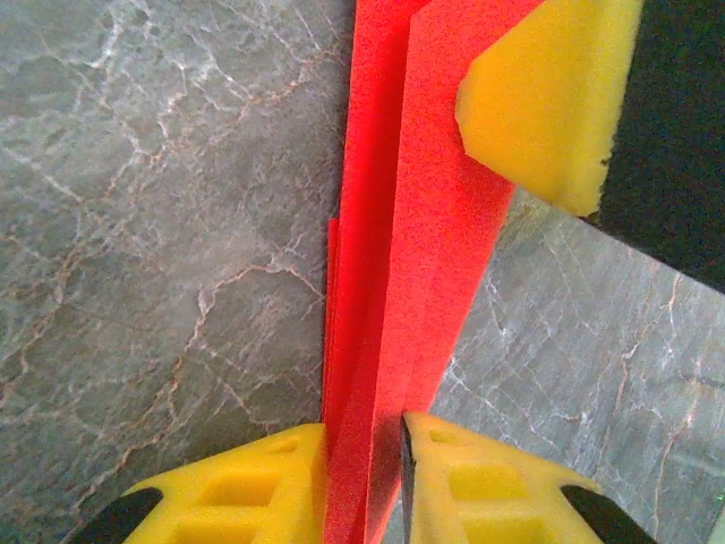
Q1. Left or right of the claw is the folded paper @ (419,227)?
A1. right

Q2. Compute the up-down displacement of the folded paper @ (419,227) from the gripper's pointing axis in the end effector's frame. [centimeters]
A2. up: 3.9

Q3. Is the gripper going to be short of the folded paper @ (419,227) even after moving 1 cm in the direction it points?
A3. yes

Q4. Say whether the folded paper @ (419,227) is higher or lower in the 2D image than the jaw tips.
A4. higher

